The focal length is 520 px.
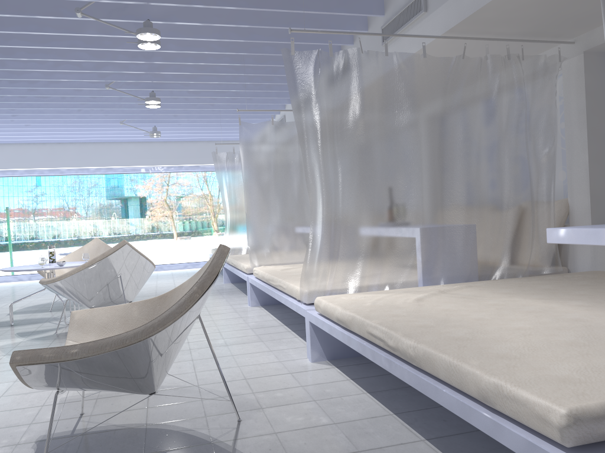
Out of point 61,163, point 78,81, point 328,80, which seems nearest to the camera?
point 328,80

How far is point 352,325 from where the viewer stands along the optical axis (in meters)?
2.39

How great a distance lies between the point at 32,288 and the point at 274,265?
4.99 m

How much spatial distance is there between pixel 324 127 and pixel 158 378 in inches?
70.1

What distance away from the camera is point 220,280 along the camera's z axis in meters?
7.79

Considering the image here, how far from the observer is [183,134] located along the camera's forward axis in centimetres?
928

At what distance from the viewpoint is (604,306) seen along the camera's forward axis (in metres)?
2.22

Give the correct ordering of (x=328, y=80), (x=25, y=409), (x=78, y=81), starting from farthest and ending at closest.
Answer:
(x=78, y=81) → (x=328, y=80) → (x=25, y=409)

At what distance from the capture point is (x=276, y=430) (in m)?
2.11

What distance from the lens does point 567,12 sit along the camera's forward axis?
3144 mm

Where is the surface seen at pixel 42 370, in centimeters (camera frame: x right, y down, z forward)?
(-85, 47, 171)

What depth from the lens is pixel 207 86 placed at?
6.28 metres

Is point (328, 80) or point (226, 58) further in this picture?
point (226, 58)

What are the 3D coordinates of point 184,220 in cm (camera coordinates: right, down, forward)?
(-265, -13, 1173)

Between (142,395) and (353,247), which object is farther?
(353,247)

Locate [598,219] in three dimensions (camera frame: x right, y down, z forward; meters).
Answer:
(2.03, -0.05, 3.59)

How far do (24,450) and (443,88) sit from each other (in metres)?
3.00

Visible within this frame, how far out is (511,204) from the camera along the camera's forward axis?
3.50 meters

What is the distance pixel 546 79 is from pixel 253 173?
278 cm

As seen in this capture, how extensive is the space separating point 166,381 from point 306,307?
3.01ft

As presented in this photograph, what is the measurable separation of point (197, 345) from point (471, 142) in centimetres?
231

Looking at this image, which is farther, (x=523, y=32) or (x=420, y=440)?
(x=523, y=32)

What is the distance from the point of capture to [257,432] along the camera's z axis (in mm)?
2104
